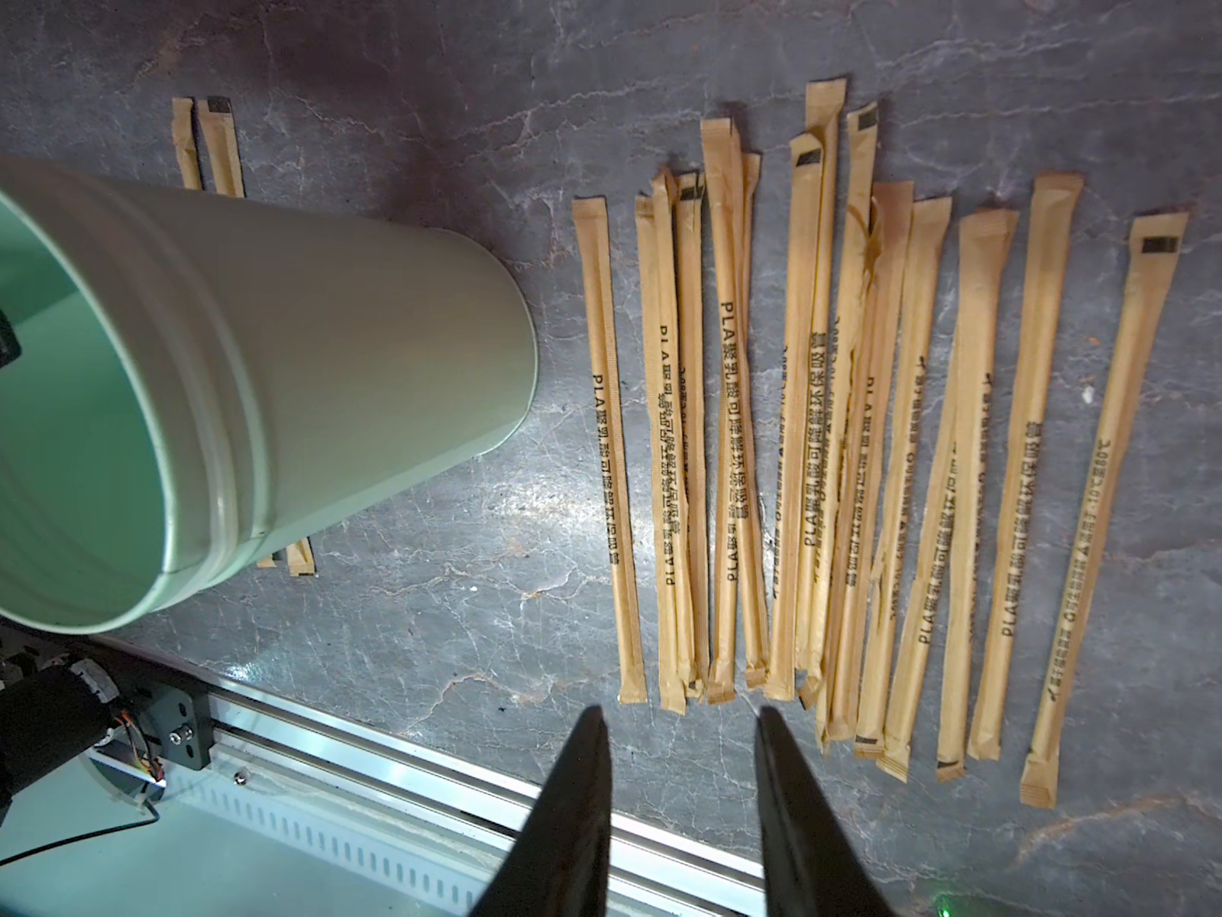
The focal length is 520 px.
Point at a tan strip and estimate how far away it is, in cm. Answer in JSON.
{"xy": [1155, 237], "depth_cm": 18.3}
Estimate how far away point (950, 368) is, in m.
0.21
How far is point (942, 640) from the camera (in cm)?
24.1
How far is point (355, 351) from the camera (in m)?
0.15
